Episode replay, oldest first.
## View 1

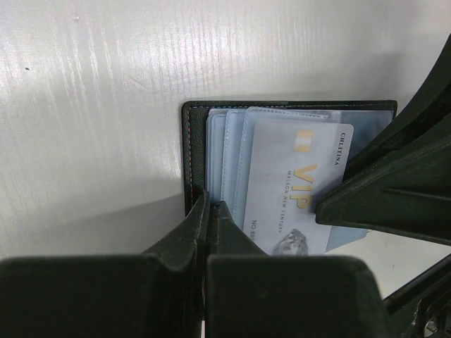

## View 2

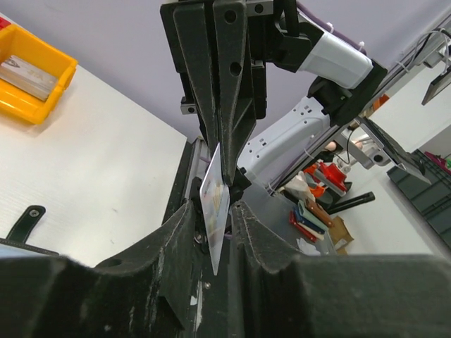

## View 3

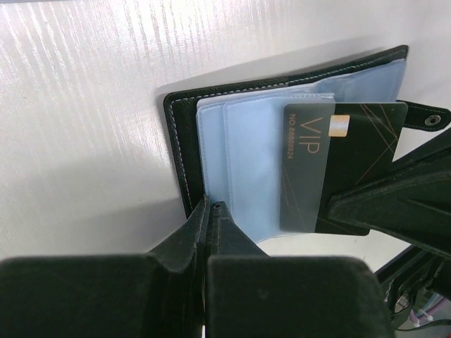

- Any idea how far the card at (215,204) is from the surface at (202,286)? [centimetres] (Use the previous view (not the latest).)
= 35.8
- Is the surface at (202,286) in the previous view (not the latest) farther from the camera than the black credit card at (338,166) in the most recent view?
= Yep
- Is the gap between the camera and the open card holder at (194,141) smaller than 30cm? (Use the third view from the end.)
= Yep
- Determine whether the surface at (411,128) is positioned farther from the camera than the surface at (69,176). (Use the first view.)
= Yep
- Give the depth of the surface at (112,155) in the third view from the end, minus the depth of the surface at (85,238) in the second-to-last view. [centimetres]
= -27.3
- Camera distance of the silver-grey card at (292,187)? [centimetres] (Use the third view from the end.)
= 15.4
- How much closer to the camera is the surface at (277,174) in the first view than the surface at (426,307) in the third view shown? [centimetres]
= 27.2
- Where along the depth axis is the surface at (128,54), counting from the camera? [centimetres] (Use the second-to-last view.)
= 72.5
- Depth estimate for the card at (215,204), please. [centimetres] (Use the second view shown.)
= 16.8
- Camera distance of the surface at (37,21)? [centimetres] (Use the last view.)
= 9.3
